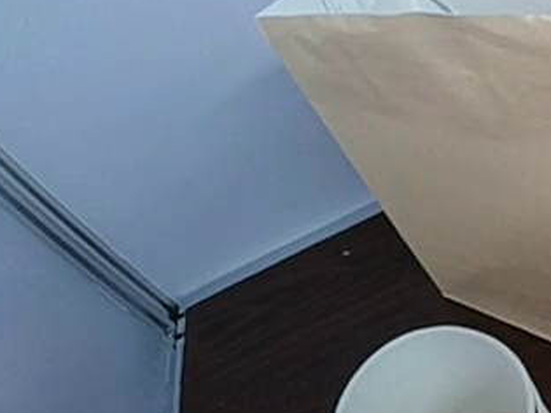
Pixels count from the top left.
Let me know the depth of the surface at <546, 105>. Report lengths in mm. 197 millimetres.
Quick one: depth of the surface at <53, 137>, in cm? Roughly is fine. 55 centimetres.
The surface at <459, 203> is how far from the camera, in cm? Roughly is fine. 31 centimetres.
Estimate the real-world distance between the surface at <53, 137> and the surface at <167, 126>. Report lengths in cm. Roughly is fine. 12 centimetres.
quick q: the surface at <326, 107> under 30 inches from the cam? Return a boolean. True
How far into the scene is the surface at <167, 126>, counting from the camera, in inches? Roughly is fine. 22 inches.
